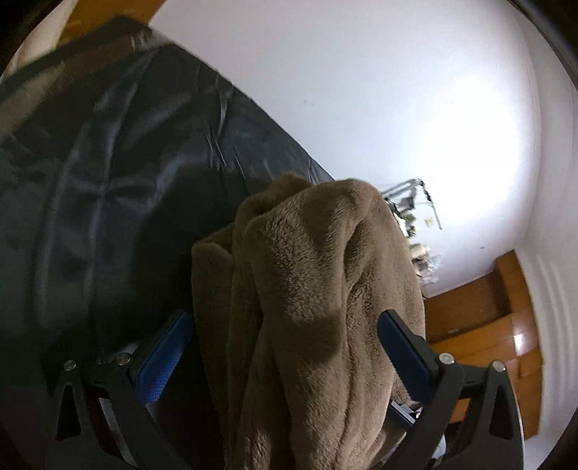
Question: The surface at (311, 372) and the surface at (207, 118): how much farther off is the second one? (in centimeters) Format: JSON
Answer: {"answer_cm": 13.7}

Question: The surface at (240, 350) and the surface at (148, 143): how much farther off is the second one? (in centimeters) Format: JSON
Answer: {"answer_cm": 4.8}

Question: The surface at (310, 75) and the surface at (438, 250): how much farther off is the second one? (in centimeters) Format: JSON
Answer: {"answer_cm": 123.7}

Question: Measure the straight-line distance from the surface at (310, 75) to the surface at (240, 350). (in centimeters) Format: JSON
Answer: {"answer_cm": 146.8}

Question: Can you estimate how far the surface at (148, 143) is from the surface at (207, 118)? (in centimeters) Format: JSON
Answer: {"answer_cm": 9.8}

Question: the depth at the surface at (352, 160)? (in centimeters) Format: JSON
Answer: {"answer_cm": 158.0}

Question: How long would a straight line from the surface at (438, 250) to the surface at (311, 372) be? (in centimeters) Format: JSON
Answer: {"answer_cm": 292.7}

